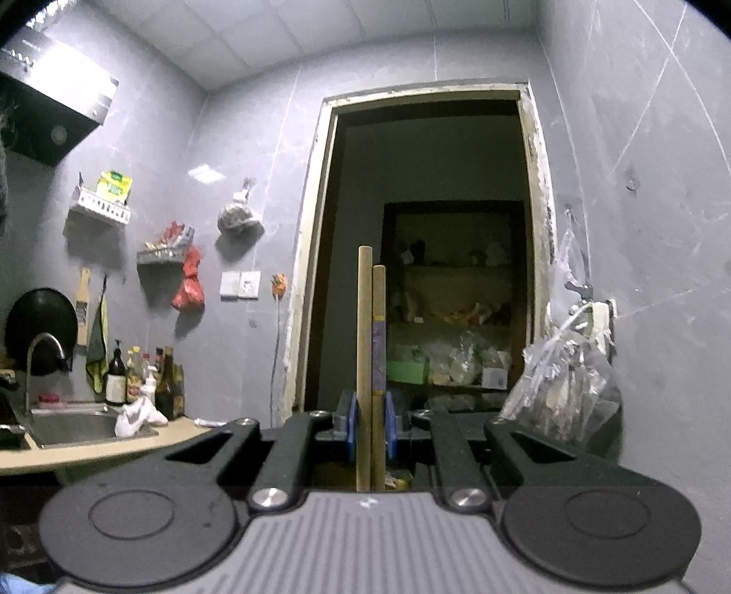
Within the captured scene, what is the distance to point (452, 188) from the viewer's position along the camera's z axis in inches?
84.68

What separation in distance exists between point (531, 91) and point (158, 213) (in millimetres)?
1575

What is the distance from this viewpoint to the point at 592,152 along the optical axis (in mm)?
637

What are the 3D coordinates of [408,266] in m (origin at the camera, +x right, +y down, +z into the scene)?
(0.248, -0.359, 2.280)

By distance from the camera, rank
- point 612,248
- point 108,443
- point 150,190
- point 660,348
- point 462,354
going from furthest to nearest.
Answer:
point 462,354 → point 150,190 → point 108,443 → point 612,248 → point 660,348

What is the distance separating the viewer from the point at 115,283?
3.551 feet

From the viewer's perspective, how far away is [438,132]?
177.2 centimetres

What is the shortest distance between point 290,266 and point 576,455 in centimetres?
105.4

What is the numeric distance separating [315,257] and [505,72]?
956 millimetres

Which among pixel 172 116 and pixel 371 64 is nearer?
pixel 371 64

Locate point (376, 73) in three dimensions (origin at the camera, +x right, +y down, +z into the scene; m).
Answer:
(0.018, -0.948, 1.064)

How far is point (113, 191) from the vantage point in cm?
98.5

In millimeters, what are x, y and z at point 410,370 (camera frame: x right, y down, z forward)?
(236, 322, 2096)

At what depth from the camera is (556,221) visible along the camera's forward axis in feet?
2.636

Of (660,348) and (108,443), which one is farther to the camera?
(108,443)

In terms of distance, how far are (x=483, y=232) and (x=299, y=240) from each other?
1.493m

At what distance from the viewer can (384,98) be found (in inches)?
41.08

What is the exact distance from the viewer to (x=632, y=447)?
0.425 m

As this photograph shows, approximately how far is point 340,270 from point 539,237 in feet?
5.328

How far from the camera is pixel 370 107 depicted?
109.6 cm

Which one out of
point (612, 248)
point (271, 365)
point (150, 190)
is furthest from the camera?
point (150, 190)

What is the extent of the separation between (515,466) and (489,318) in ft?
6.913

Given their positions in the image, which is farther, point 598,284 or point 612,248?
point 598,284
